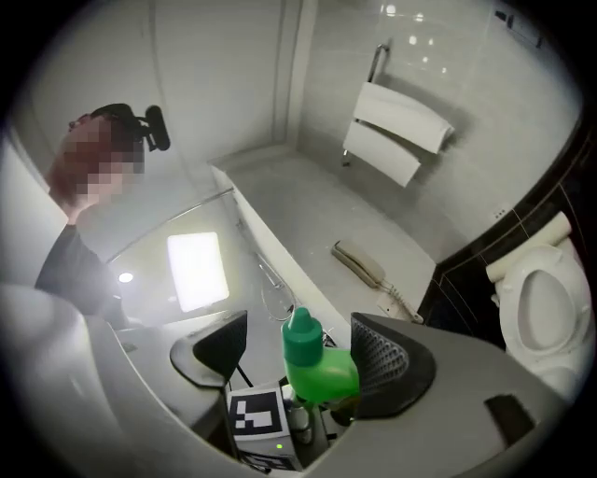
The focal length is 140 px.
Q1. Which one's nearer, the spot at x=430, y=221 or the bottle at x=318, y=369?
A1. The bottle at x=318, y=369.

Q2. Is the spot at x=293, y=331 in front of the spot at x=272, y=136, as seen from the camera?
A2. yep

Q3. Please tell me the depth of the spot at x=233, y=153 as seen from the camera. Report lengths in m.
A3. 0.795 meters or so.

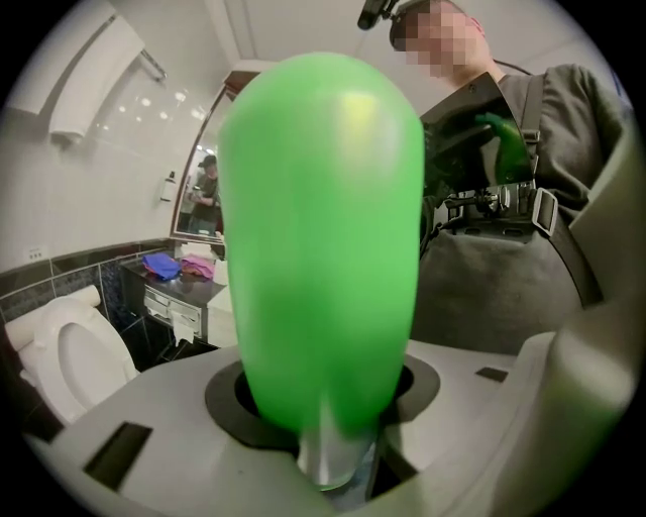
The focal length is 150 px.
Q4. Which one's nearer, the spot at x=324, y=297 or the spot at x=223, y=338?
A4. The spot at x=324, y=297.

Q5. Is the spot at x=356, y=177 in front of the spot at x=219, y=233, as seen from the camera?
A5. yep

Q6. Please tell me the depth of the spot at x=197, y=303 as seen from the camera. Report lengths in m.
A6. 0.482 meters or so.

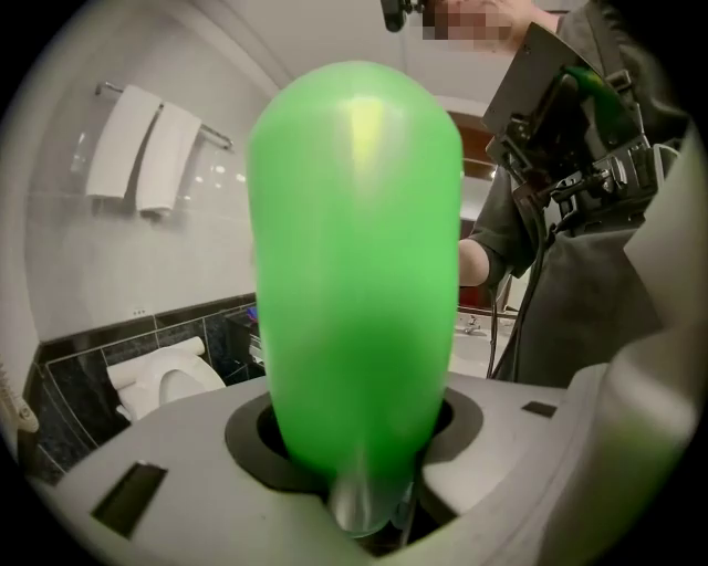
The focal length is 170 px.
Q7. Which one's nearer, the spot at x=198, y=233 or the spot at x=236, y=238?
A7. The spot at x=198, y=233.

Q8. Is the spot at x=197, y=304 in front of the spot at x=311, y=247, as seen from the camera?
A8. nope

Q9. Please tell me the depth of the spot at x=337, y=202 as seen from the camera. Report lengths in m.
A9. 0.041 meters or so.

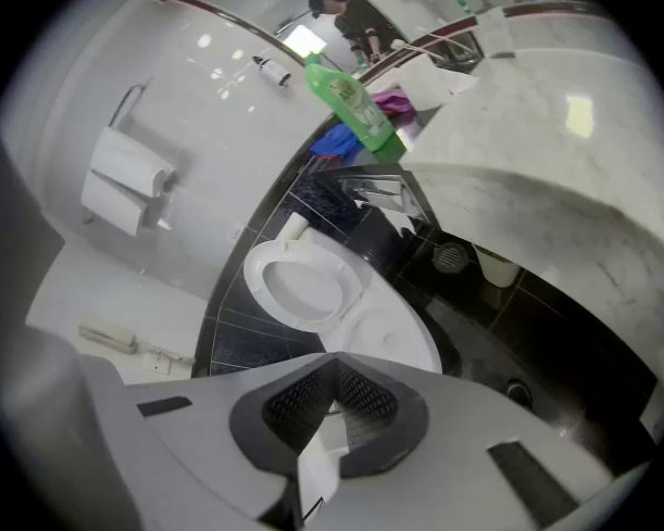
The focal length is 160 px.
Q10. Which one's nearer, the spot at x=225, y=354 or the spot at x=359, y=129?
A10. The spot at x=359, y=129.

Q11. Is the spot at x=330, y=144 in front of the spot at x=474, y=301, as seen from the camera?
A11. yep

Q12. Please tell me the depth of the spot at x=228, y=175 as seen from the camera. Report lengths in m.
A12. 0.548 meters or so.

